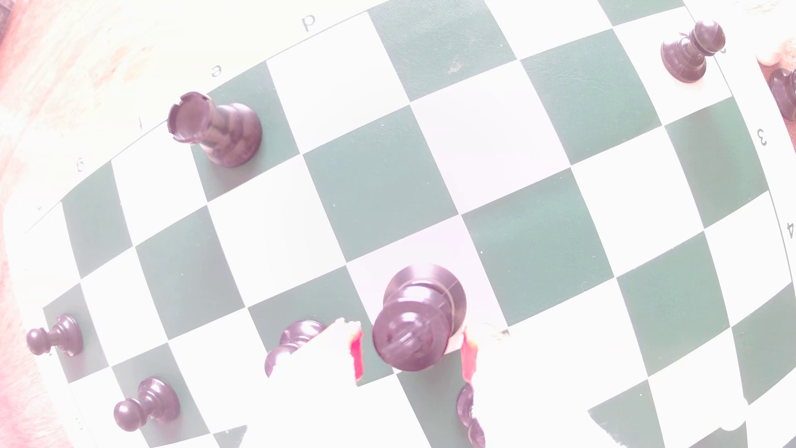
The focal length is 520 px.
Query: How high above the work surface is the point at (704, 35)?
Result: The point at (704, 35) is 2.7 centimetres above the work surface.
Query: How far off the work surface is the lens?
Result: The lens's height over the work surface is 15.4 centimetres.
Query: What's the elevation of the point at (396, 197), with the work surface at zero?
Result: Relative to the work surface, the height of the point at (396, 197) is 0.0 centimetres.
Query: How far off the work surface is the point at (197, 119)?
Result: The point at (197, 119) is 3.3 centimetres above the work surface.
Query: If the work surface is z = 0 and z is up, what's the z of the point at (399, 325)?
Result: Relative to the work surface, the height of the point at (399, 325) is 4.2 centimetres.
